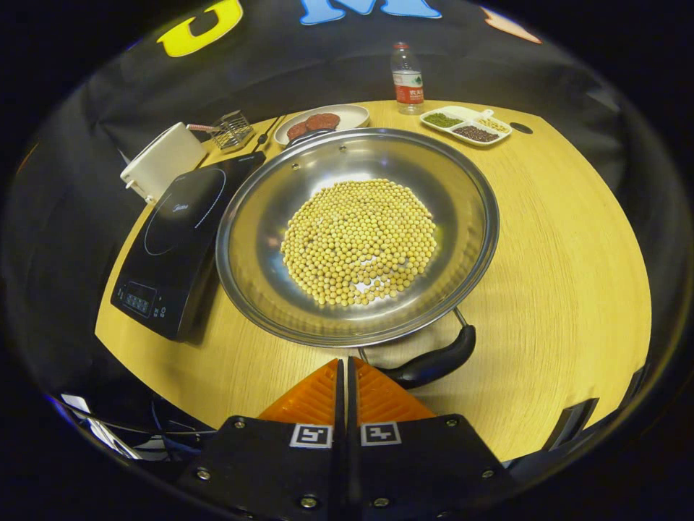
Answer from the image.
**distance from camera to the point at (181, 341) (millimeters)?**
198 mm.

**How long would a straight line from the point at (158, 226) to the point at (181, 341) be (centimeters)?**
24.0 cm.

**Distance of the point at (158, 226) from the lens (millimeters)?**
296 mm.

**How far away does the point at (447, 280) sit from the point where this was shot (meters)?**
0.182 m.

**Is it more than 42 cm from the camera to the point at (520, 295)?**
No.

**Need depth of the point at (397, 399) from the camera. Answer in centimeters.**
9.0 cm.

